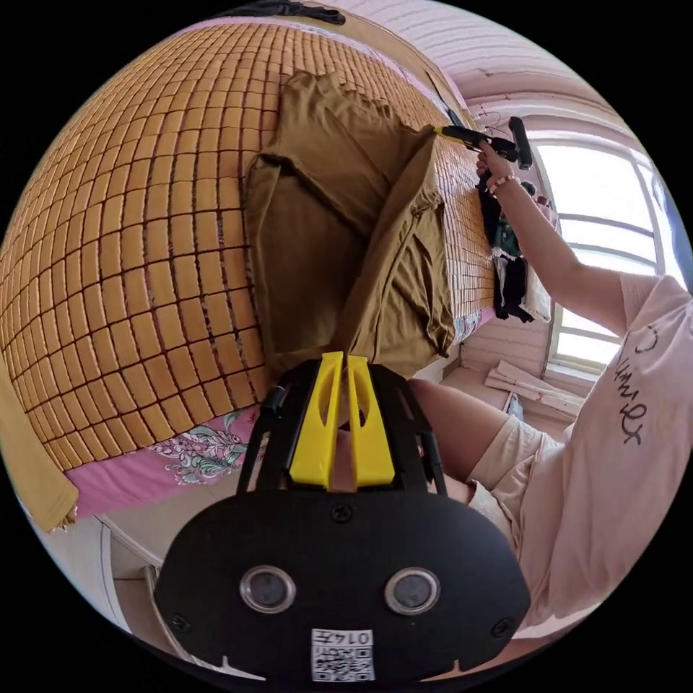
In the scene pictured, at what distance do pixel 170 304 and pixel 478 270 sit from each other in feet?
2.81

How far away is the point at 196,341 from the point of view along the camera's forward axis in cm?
17.0

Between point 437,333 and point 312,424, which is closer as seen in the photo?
point 312,424

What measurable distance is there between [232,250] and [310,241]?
0.09m

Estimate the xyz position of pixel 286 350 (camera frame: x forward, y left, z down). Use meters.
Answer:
(0.228, 0.071, -0.005)

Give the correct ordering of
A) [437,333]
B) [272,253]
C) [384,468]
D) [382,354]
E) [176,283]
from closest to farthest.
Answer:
[384,468] → [176,283] → [272,253] → [382,354] → [437,333]

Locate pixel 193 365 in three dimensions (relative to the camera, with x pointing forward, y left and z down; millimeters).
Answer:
(170, 155, 11)

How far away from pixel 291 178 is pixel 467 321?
648 millimetres

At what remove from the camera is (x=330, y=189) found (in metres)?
0.22

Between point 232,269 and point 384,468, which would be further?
point 232,269

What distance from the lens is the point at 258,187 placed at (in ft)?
0.51

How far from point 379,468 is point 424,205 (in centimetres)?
45.7

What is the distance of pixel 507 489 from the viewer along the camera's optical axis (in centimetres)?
24.8

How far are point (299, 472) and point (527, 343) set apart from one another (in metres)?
2.12

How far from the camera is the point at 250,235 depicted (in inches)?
6.90

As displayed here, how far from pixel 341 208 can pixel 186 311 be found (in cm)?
22.1

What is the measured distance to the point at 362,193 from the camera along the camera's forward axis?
0.25 m

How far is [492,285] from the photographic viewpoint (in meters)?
0.80

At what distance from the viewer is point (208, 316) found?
0.17 meters

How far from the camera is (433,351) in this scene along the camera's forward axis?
468 mm

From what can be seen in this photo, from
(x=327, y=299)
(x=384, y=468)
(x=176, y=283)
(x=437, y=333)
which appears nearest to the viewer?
(x=384, y=468)

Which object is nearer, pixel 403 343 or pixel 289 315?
pixel 289 315

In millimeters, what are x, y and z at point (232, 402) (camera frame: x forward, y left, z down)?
(202, 127, 53)
